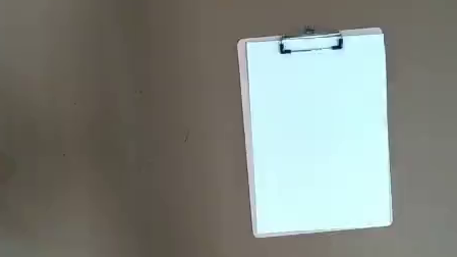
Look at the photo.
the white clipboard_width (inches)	8.9
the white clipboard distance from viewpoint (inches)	24.2
